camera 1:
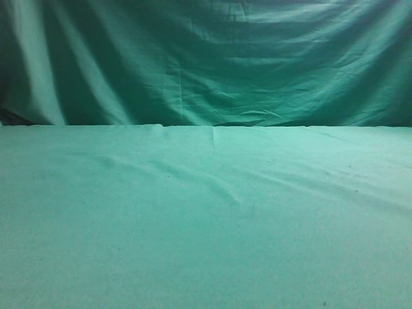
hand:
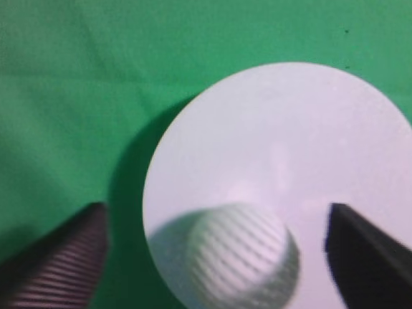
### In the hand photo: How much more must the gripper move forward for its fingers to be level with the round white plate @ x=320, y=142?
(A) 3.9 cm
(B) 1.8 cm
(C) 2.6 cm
(A)

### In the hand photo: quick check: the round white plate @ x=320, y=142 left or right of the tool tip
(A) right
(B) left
(A)

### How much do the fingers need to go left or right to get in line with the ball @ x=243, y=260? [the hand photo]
0.7 cm to the right

